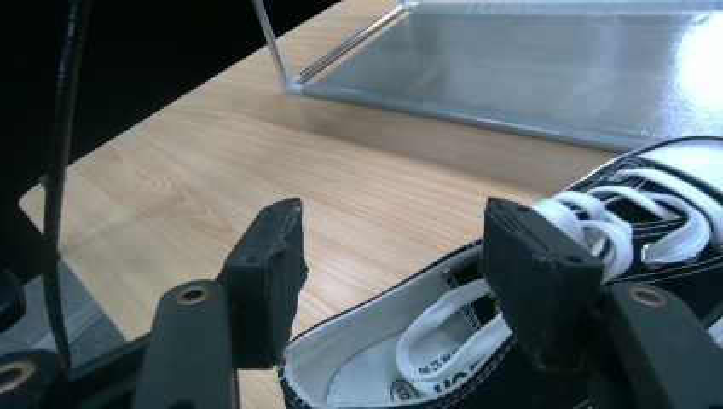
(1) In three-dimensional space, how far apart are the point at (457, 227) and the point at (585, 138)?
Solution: roughly 12.1cm
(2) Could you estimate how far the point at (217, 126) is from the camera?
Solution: roughly 42.8cm
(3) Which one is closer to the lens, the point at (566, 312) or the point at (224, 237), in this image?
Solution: the point at (566, 312)
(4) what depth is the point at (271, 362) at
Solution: roughly 7.5cm
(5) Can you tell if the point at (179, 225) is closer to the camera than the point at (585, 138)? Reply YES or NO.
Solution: NO
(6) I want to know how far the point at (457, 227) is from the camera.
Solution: roughly 24.3cm
